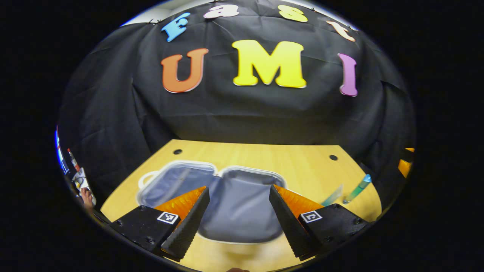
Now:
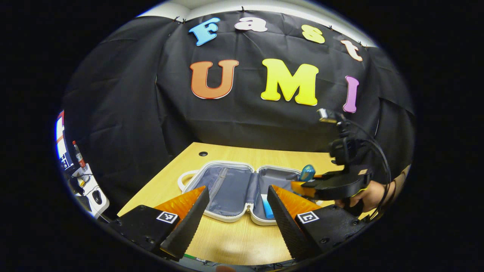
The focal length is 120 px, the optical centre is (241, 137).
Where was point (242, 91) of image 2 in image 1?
[213, 80]
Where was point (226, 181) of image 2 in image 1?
[186, 184]
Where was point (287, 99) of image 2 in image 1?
[266, 82]
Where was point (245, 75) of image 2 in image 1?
[215, 62]
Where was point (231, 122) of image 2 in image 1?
[205, 116]
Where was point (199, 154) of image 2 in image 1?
[174, 152]
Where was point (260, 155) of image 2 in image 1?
[239, 152]
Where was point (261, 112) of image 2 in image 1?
[237, 100]
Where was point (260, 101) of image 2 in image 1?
[234, 87]
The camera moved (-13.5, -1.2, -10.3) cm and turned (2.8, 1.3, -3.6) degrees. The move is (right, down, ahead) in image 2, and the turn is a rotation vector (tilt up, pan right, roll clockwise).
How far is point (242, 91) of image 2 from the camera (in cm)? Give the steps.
Match in image 1: (213, 80)
Lens distortion: too large to triangulate
Estimated depth ~ 62.5 cm
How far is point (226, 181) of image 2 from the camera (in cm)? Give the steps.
Match in image 1: (186, 184)
Lens distortion: too large to triangulate
Estimated depth ~ 39.4 cm
